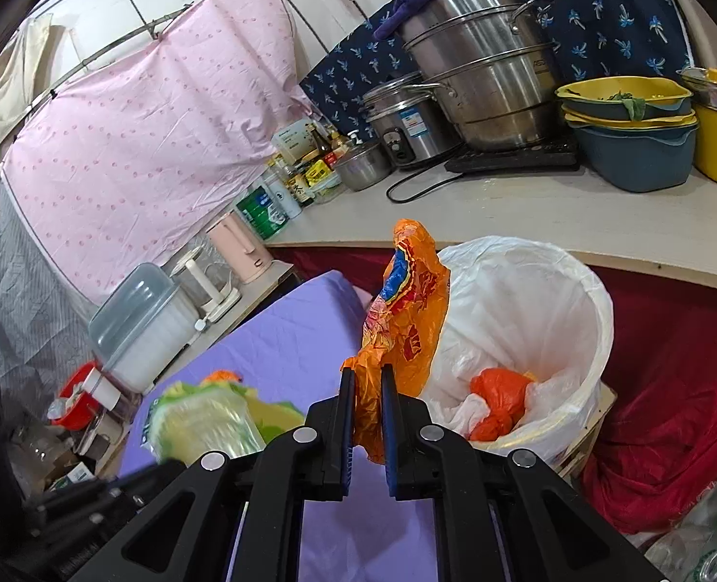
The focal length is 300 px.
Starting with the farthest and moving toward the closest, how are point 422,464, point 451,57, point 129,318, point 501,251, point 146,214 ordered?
1. point 146,214
2. point 129,318
3. point 451,57
4. point 501,251
5. point 422,464

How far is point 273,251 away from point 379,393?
1.057m

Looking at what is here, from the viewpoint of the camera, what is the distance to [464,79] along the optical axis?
387 mm

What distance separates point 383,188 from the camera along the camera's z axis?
800mm

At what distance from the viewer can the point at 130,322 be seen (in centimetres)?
75.3

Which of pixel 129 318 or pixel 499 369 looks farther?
pixel 129 318

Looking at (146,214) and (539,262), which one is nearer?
(539,262)

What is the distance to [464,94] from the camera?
0.409 meters

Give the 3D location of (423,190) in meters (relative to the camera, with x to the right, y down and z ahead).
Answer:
(0.138, -0.214, 0.602)

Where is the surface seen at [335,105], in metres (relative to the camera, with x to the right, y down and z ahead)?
(-0.107, -0.824, 1.141)

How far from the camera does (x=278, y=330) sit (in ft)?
1.825

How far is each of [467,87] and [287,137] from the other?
39.03 inches

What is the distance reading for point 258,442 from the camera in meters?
0.141

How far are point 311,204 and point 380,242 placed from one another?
0.716 m

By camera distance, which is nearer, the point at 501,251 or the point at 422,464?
the point at 422,464

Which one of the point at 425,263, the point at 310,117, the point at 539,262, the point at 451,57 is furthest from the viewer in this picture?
the point at 310,117

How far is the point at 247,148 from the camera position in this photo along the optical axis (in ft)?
3.611

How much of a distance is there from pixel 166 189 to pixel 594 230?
1.232m

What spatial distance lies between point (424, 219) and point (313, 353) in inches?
11.71

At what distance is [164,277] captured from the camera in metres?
0.845

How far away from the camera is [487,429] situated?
1.017ft

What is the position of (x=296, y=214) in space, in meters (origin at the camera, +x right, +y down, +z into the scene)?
(-0.242, -0.302, 1.135)

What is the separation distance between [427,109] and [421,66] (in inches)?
8.44
